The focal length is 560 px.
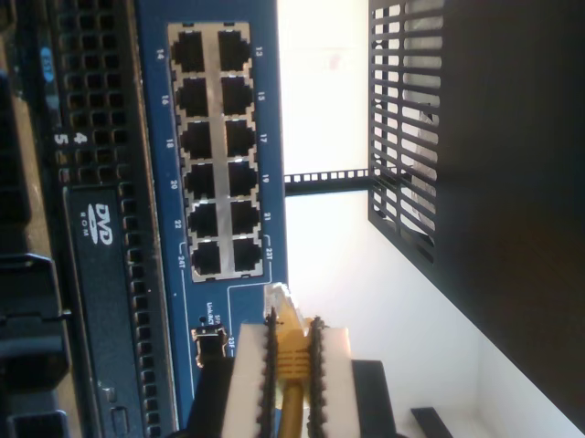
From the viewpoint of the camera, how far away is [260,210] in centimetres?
20.7

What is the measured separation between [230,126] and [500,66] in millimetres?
232

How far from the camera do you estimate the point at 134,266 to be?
0.190m

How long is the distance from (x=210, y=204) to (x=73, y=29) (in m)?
0.071

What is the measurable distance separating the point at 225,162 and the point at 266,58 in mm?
39

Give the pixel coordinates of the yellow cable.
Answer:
(291, 350)

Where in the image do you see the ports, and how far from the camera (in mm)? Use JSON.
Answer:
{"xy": [211, 151], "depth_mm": 197}

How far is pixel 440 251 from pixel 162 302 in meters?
0.330

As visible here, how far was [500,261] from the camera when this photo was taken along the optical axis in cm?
38.1

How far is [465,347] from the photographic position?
9.706 feet

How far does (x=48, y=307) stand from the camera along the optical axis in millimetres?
187

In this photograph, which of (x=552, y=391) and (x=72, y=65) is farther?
(x=552, y=391)

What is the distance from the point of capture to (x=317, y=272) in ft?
6.947

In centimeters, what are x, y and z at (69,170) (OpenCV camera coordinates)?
(-7.3, -1.5, 17.8)

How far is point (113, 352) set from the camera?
0.197 m

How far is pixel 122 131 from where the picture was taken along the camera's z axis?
180 millimetres

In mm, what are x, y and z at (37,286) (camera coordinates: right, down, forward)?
(-86, 23, 184)

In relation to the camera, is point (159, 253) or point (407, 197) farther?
point (407, 197)

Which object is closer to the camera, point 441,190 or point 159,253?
point 159,253
